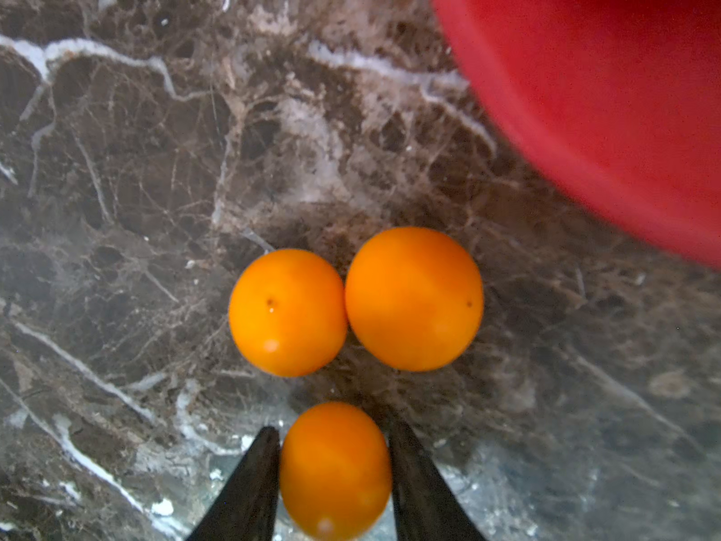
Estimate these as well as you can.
(1) For this image, determine the depth of the spot at pixel (77, 177).
A: 2.1 cm B: 3.6 cm C: 6.3 cm D: 10.9 cm
Solution: D
(2) From where this photo was taken, how far away is the spot at pixel (243, 442)?
A: 19.8 cm B: 6.5 cm C: 11.4 cm D: 34.5 cm
Solution: C
(3) Looking at this photo, what's the depth of the spot at pixel (610, 274)?
A: 2.0 cm B: 8.7 cm C: 0.9 cm D: 4.1 cm
Solution: B
(4) Compute the norm of the vector from the spot at pixel (243, 442) to the spot at pixel (328, 158).
A: 6.4 cm B: 10.2 cm C: 3.9 cm D: 16.5 cm
Solution: B
